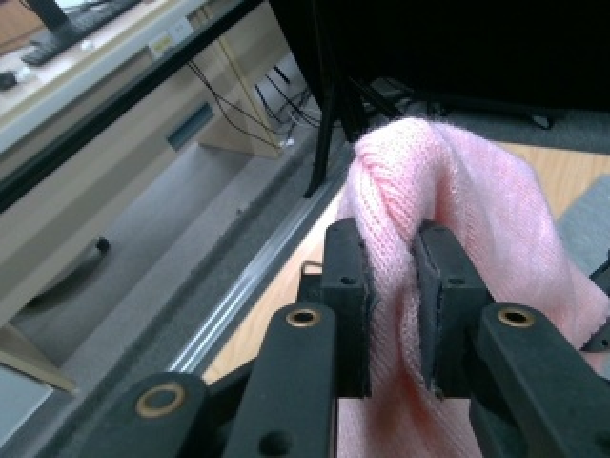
is the pink knit at (397,277) closer than 10 cm to the camera
(Y/N)

Y

How much farther from the viewer is the point at (248,212) than the point at (431,29)? Tell me briefly.

Just about 26 cm.

What is the direct line distance between the point at (248,212) and the pink knit at (397,277)? Tell me briefly.

Straight line: 162 cm.

What distance separates the point at (279,281) from the camera? Tell me briefly.

60 cm from the camera.

Camera-to-point at (519,239) range? Tell me briefly.

About 15 cm.

In three-dimensional space, how far apart are the point at (431,29) and the point at (279,281)? Answer in a sentence.

That's roughly 124 cm.

